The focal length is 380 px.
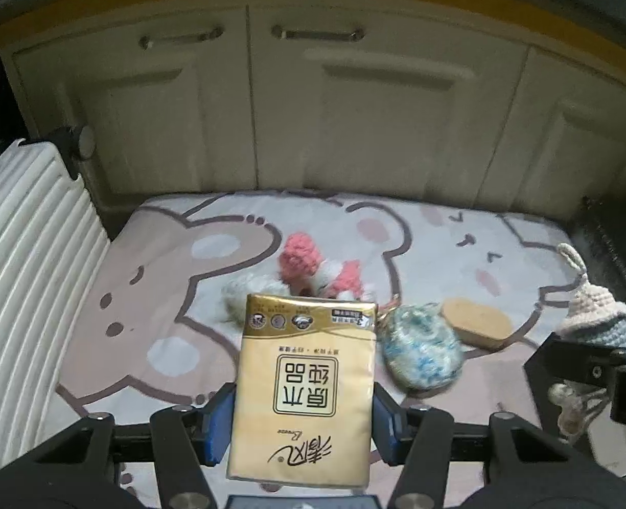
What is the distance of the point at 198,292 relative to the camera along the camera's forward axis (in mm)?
436

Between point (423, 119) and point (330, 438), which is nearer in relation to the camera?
point (330, 438)

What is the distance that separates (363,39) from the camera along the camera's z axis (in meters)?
0.39

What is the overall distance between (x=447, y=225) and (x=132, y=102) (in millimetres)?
467

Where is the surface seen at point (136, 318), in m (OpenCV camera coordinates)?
(-0.206, 0.071, 0.408)

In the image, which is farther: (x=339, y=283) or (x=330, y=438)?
(x=339, y=283)

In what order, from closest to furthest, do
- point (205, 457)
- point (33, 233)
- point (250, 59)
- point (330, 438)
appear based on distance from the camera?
point (205, 457)
point (330, 438)
point (33, 233)
point (250, 59)

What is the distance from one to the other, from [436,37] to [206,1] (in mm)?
254

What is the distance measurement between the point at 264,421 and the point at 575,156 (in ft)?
1.86

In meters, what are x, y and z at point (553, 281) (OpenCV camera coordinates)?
(0.336, 0.027, 0.459)

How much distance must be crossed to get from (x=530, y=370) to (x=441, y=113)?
1.058ft

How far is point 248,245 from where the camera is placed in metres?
0.49

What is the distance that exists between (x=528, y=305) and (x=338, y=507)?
0.46 metres

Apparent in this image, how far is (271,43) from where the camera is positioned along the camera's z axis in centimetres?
39.5

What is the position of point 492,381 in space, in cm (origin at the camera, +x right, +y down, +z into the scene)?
(19.4, 13.1, 36.1)

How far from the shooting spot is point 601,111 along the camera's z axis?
0.39 m

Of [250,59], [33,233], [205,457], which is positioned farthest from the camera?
[250,59]

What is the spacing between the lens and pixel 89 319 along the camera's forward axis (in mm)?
407

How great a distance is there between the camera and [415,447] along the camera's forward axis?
0.248 ft

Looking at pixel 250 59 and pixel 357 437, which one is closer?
pixel 357 437

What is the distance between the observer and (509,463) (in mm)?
65

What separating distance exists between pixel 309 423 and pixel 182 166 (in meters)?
0.49

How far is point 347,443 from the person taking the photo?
11.4cm
